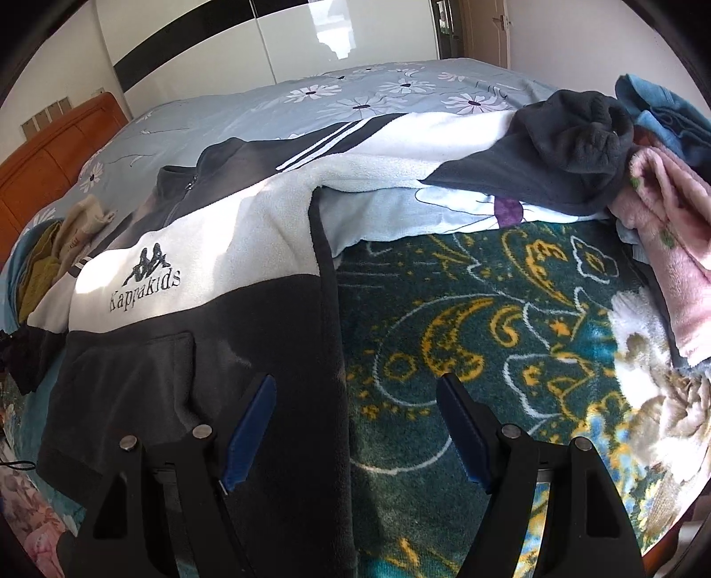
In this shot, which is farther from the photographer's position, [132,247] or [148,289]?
[132,247]

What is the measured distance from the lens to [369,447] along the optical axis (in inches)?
4.92

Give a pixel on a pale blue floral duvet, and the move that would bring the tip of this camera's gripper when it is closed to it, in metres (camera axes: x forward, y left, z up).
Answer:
(355, 98), offset (0.366, -0.003, 0.516)

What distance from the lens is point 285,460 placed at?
11.9 cm

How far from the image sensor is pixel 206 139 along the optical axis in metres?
0.581

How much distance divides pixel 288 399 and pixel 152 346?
13.9 centimetres

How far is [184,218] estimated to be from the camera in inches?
9.78

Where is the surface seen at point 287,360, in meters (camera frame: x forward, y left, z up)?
(0.148, 0.037, -0.030)

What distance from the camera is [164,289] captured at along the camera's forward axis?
0.663 feet

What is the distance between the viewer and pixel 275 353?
15.2 cm

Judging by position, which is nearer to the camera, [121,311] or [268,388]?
[268,388]

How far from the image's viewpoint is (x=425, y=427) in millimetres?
126

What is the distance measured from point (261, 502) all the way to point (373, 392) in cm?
8.5

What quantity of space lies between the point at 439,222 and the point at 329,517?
0.198m

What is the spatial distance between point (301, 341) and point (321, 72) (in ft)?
5.735

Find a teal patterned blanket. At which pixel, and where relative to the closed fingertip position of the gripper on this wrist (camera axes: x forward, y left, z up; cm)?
(489,334), offset (1.6, -7.8, 2.0)

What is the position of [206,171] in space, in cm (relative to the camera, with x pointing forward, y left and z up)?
(30.9, 20.8, 18.9)

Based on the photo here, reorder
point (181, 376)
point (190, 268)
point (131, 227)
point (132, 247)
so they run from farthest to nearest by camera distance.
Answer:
point (131, 227), point (132, 247), point (190, 268), point (181, 376)

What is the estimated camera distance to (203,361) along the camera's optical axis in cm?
16.2
